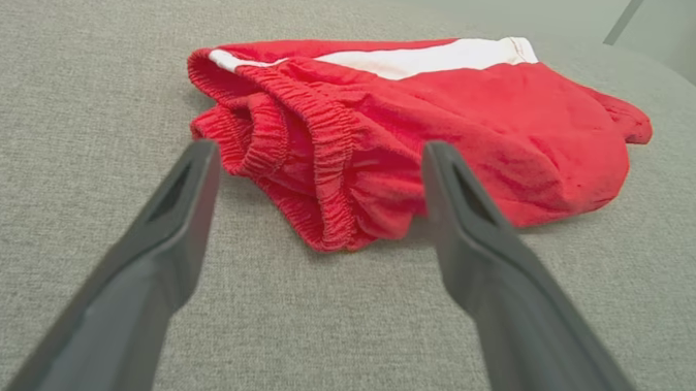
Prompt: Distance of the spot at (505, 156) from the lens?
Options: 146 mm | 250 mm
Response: 250 mm

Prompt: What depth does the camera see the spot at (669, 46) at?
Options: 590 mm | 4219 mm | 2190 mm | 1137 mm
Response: 2190 mm

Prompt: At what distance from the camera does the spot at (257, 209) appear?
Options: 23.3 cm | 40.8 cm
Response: 23.3 cm

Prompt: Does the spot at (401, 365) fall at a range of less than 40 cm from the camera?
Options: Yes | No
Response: Yes

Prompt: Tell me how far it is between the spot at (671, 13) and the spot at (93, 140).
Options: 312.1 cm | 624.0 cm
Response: 312.1 cm

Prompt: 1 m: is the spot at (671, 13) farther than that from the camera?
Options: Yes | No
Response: Yes

